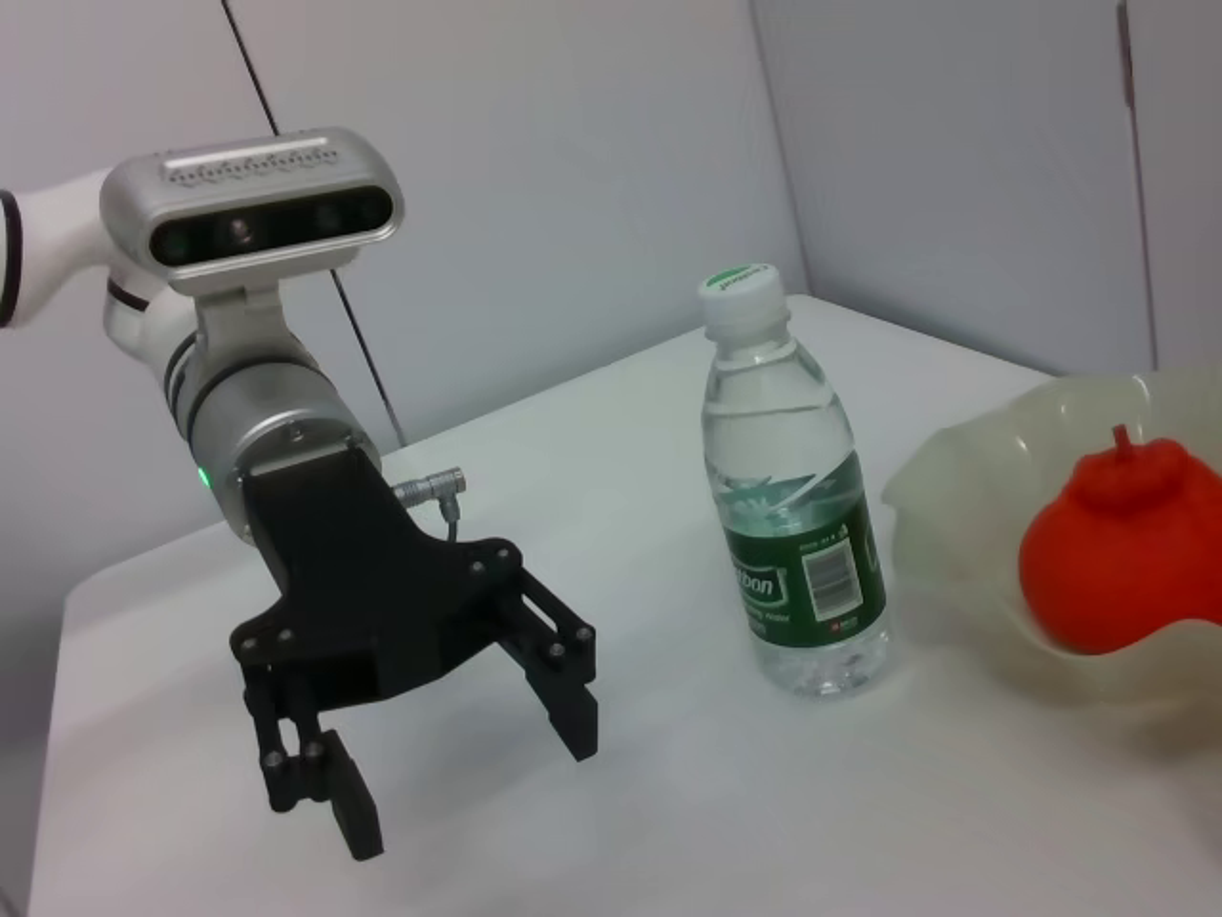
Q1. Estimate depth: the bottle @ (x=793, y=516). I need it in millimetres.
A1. ~446 millimetres

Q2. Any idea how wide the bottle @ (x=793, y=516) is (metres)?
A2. ~0.060 metres

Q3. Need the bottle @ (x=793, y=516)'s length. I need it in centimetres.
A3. ~18.2 centimetres

